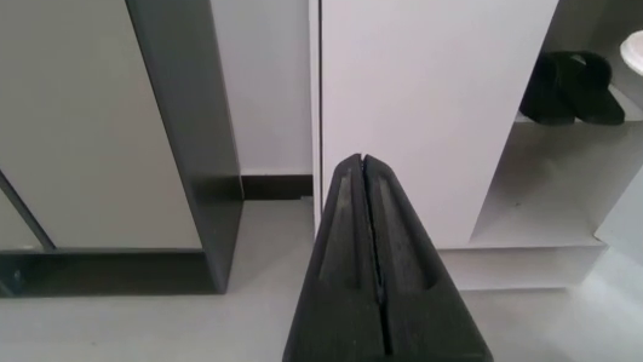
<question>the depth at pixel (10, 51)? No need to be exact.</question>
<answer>About 0.39 m</answer>
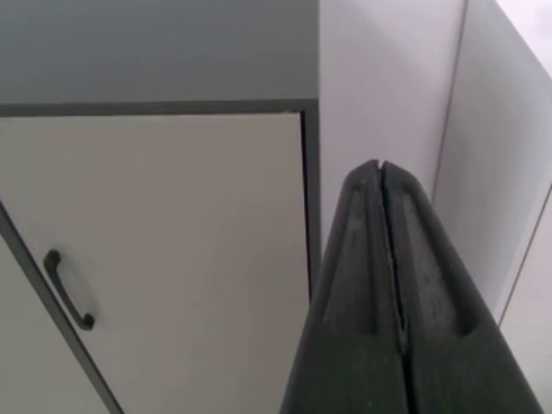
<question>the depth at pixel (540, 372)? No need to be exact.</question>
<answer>About 0.51 m</answer>
